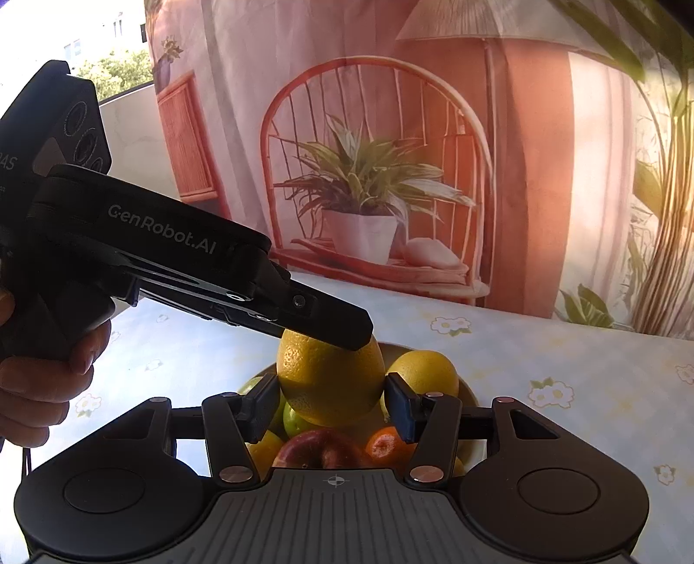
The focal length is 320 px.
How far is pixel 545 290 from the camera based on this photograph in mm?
403

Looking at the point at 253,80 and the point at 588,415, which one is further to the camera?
the point at 253,80

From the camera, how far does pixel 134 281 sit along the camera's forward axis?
0.379ft

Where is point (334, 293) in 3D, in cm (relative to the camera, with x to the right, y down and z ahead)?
(0.3, -1.1, 42.9)

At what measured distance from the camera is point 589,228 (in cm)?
31.9

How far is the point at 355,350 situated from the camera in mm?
126

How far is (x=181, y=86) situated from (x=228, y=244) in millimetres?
701

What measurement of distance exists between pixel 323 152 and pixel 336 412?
44.9 centimetres

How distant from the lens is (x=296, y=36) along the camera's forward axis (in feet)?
1.220

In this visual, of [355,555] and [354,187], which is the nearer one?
[355,555]

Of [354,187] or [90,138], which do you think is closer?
[90,138]

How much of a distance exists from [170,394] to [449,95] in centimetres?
47.8

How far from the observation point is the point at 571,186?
1.014ft

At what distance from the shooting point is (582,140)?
0.267 meters

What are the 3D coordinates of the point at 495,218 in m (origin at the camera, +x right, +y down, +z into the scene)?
(0.221, -0.114, 0.390)

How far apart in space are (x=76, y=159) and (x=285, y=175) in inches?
17.95

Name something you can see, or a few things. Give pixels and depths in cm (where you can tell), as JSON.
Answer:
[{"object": "green fruit", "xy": [295, 418]}, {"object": "shallow cream bowl", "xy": [466, 387], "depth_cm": 21.6}, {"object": "small orange mandarin", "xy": [386, 447], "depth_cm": 17.1}]

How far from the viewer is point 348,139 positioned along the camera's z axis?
0.439m
